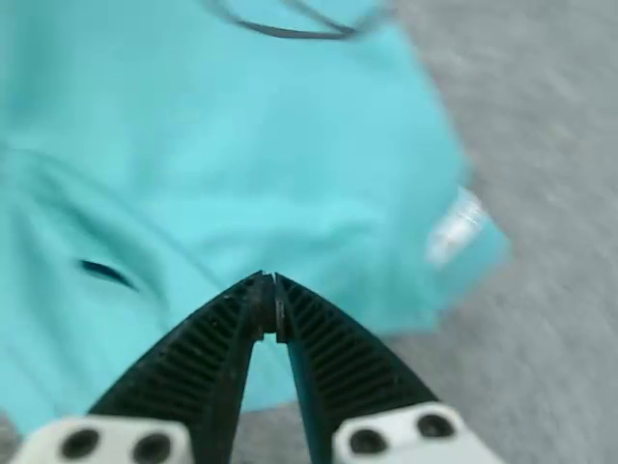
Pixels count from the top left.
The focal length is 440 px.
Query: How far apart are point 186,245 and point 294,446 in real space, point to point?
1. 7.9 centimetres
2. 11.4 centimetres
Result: 2.
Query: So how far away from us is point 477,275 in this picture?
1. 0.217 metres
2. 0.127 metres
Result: 1.
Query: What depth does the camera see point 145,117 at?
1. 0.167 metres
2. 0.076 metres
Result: 1.
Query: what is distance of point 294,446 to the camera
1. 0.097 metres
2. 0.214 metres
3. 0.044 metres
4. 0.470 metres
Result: 2.
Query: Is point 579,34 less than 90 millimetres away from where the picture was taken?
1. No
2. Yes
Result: 1.
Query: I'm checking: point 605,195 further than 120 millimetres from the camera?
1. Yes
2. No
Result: 1.
